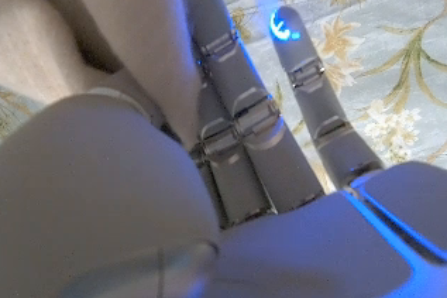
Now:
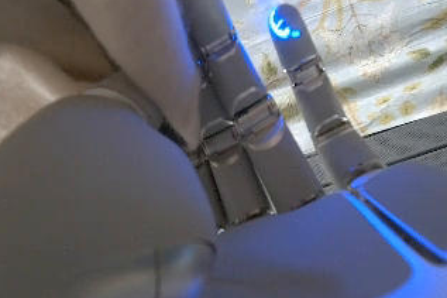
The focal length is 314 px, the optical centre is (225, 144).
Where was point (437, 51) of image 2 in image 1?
out of view
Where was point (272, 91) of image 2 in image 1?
hidden
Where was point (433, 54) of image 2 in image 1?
out of view
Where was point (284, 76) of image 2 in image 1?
hidden
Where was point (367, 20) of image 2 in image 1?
out of view
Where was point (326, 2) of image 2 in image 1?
out of view
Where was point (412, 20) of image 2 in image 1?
out of view
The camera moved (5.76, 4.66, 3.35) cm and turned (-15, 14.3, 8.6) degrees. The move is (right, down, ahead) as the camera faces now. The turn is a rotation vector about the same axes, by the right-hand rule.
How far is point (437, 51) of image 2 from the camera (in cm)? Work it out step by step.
Match in image 1: out of view, so can't triangulate
Estimated depth ≈ 52.5 cm
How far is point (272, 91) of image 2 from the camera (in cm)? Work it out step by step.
Match in image 1: hidden, so can't triangulate
Estimated depth ≈ 55.1 cm
